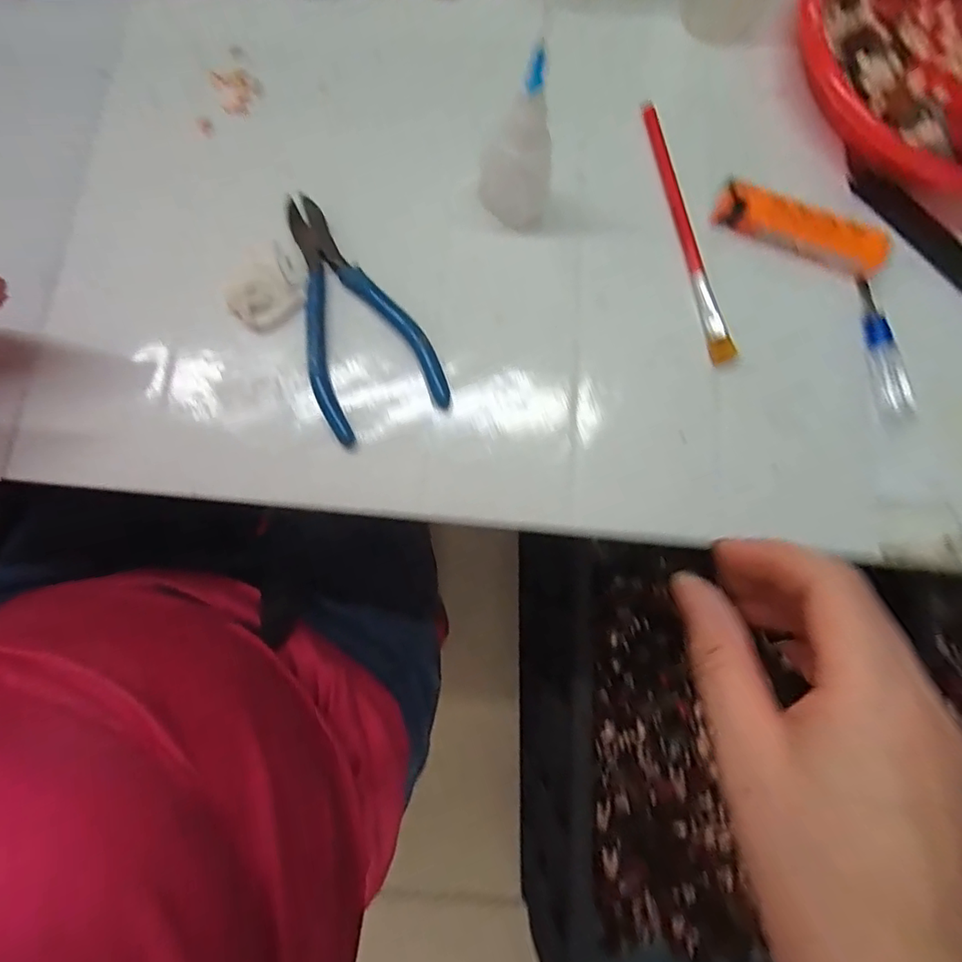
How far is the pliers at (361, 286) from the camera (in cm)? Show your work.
Edge pixels: (291, 197), (445, 411)
Real span across the view ≈ 12.7 cm
Span in the image = √((445 − 291)² + (411 − 197)²) = 264 px
Focal length ≈ 550 px
Distance = focal length × real span ÷ span in the image = 550 × 12.7 ÷ 264 = 26.5 cm
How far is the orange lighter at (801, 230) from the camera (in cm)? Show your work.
Edge pixels: (715, 202), (888, 261)
Real span across the view ≈ 8.9 cm
Span in the image = √((888 − 715)² + (261 − 202)²) = 183 px
Distance = focal length × real span ÷ span in the image = 550 × 8.9 ÷ 183 = 26.7 cm
